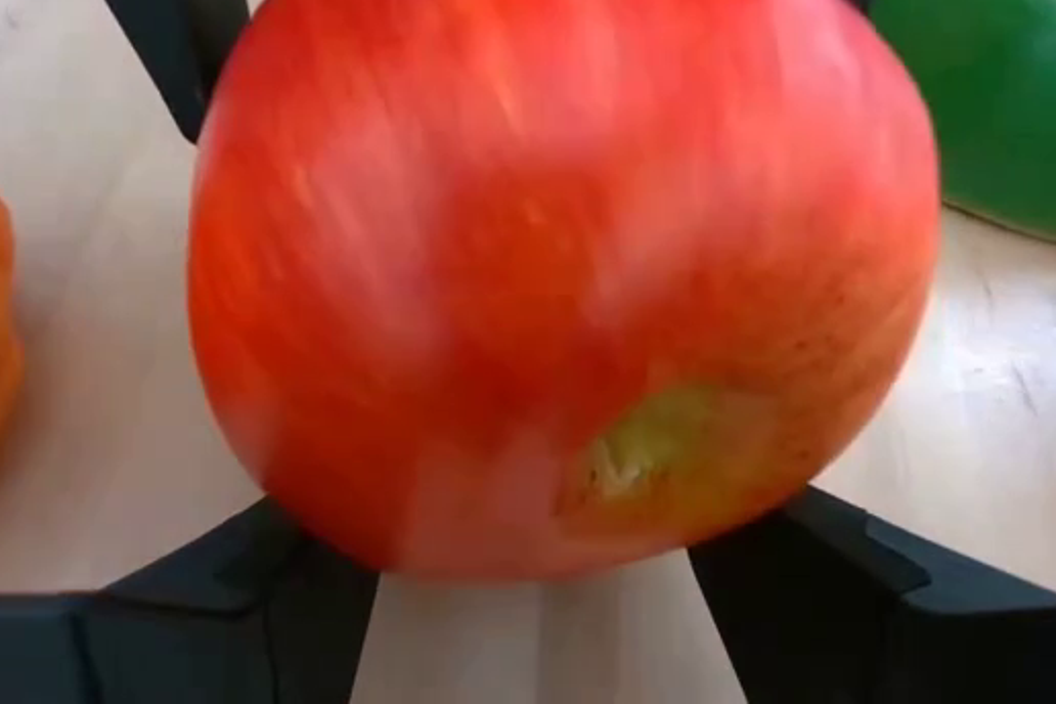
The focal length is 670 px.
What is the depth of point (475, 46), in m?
0.052
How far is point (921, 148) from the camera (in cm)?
6.0
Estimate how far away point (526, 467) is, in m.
0.060
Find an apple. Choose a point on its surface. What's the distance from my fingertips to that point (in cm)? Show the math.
Where the fingertips would meet: pixel (547, 454), depth: about 10.9 cm
Apple: pixel (561, 254), depth: about 5.3 cm
Ahead = object depth - fingertip depth = 5.3 - 10.9 = -5.6 cm
Right of the fingertips: about -0.4 cm
Down from the fingertips: about -2.5 cm
Total distance = sqrt(ahead^2 + right^2 + down^2) = sqrt((-5.6)^2 + (-0.4)^2 + (-2.5)^2) = 6.1 cm
